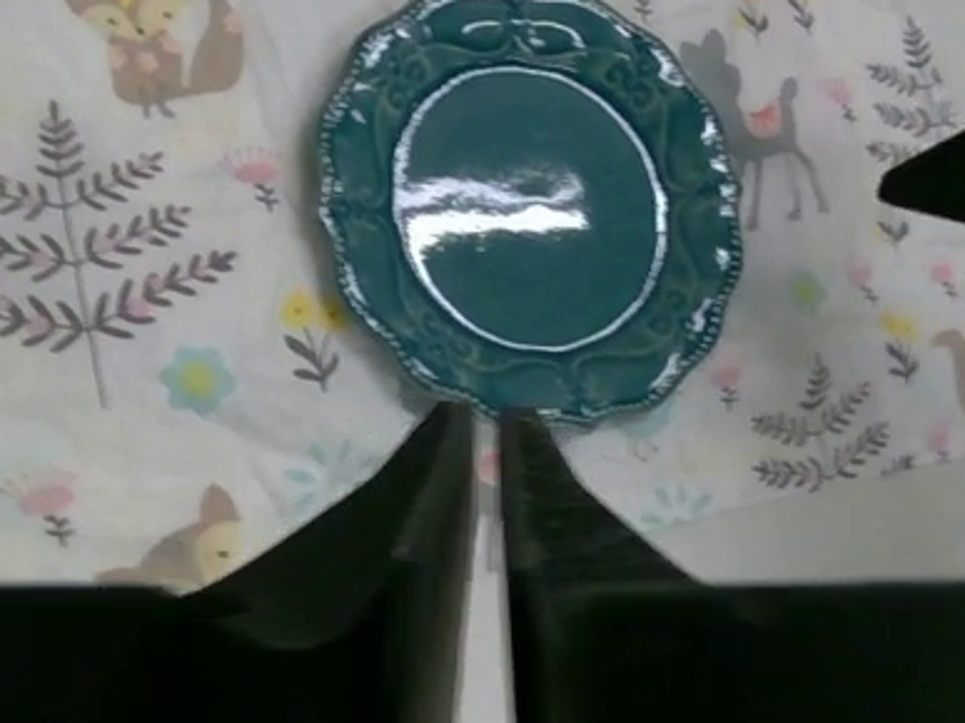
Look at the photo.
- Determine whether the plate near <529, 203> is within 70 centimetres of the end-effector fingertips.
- yes
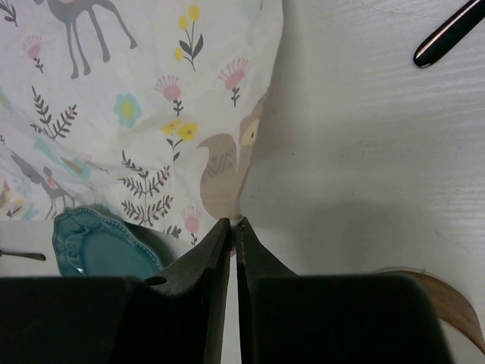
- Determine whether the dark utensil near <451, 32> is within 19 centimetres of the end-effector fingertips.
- yes
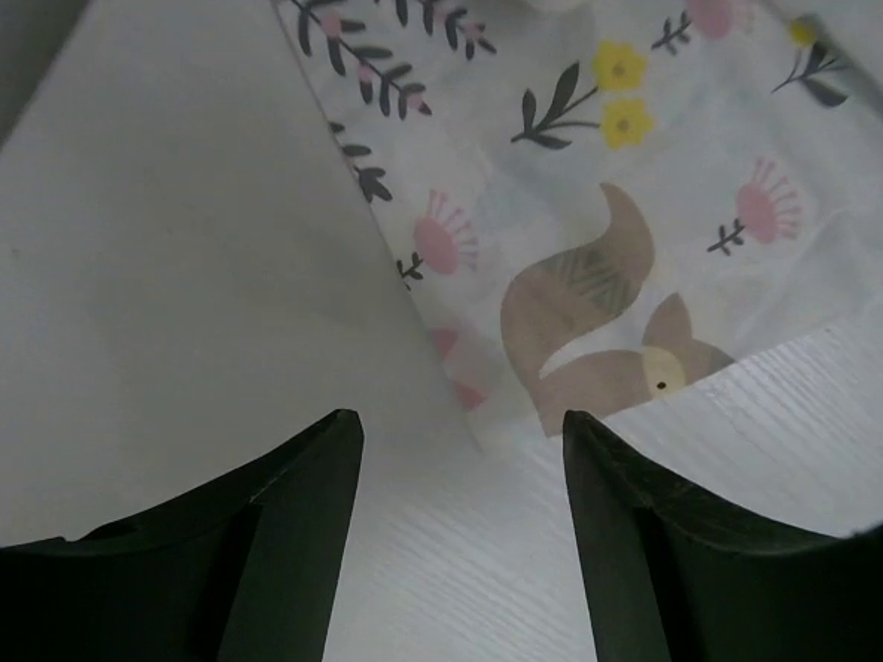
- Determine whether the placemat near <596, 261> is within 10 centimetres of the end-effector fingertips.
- yes
